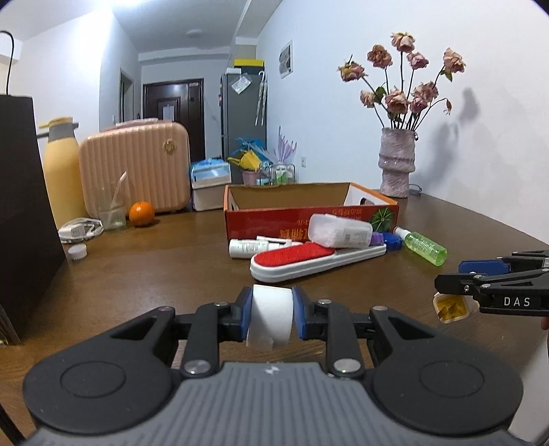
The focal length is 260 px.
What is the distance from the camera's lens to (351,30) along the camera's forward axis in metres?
1.136

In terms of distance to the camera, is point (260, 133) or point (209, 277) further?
point (260, 133)

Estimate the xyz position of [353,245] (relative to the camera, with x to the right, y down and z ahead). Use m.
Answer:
(0.120, 0.025, 0.370)

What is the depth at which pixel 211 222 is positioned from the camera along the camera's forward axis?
0.580 meters

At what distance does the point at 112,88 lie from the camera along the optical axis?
2.394 meters

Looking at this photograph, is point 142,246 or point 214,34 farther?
point 214,34

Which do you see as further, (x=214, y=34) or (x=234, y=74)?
(x=214, y=34)

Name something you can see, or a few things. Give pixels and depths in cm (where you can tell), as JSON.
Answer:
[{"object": "white tube", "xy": [249, 245], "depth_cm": 39.3}, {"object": "lint brush", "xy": [316, 261], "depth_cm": 34.8}, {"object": "clear container", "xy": [338, 235]}]

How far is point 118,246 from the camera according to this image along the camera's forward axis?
0.446 m

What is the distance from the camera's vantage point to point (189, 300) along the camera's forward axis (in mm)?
297

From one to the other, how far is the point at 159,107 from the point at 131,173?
448.8 centimetres

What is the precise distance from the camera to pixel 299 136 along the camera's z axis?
2.179 metres

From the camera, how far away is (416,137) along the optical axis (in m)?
0.747

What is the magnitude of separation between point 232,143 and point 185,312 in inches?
120.13

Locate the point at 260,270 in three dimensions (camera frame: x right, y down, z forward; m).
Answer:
(-0.017, 0.052, 0.324)

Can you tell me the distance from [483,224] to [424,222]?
0.225 meters

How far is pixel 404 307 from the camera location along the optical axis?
0.896 feet

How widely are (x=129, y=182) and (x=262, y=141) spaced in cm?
280.9
